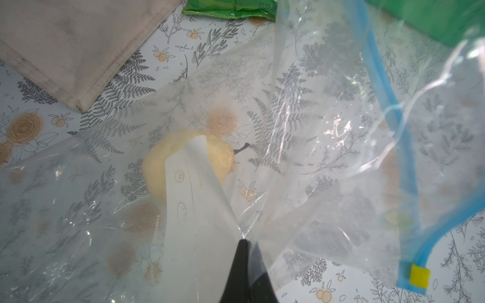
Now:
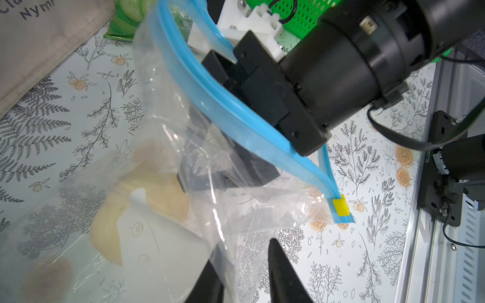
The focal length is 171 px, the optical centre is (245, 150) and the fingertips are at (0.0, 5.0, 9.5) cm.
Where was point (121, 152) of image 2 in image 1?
[196, 117]
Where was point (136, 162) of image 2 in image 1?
[208, 127]
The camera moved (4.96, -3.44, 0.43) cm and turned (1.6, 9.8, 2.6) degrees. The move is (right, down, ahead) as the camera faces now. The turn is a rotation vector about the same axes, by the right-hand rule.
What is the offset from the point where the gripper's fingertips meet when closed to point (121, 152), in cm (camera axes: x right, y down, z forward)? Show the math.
In image 1: (196, 117)
Lens distortion: small
Corrected for the turn = (196, 117) rotated by (-1.6, -9.8, -2.6) degrees = (161, 123)
Parallax in x = 161 - 121 = 40 px
Pixels from centre = 161 - 245 = -84 px
Depth = (focal length · move right - pixels from centre · move ahead) / parallax = (171 · 4.96 - (-84) · 0.43) / 40 = (848.16 - (-36.12)) / 40 = 884.28 / 40 = 22.1 cm
Right of the camera = (x - centre x) · depth / focal length = (121 - 245) · 22.1 / 171 = -16.0 cm
Down from the camera = (y - centre y) · depth / focal length = (152 - 150) · 22.1 / 171 = 0.3 cm
Offset = (right, down, depth) - fingertips = (-16.0, 0.3, 22.1) - (0.0, 5.0, 9.5) = (-16.0, -4.7, 12.6) cm
Between the fingers? no
